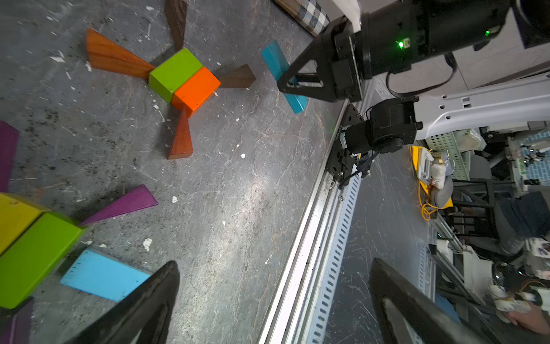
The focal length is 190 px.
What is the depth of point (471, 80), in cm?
53.8
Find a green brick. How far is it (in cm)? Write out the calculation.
Location: (180, 67)
Opposite edges: (156, 92), (191, 53)
Apparent span = sqrt((191 - 156)^2 + (92 - 53)^2) = 52 px
Real span: about 6.4 cm
Depth = focal length * real span / apparent span = 190 * 6.4 / 52 = 23.4 cm
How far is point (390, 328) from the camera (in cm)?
7.7
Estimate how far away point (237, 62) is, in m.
0.324
